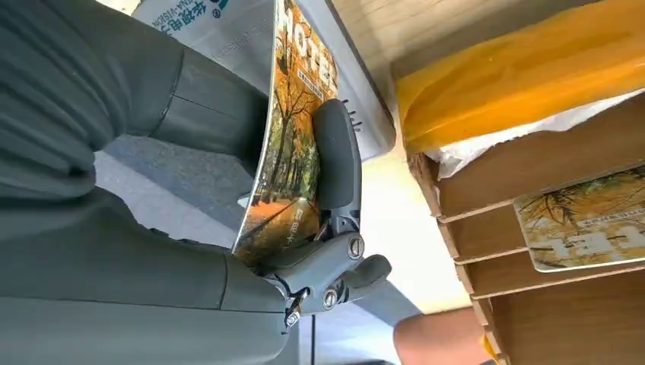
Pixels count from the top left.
pixel 420,209 vs pixel 393,301, which is further away Pixel 393,301.
Depth estimate for pixel 594,259, please. No need to be exact. 12 cm.
From the camera's point of view, is pixel 397,15 more than 40 cm away? Write 1 for yes and 0 for no. 0
closest to cam between pixel 370,181 and pixel 522,198? Pixel 522,198.
From this vantage point, how far off is pixel 490,179? No need to be exact. 14 cm.
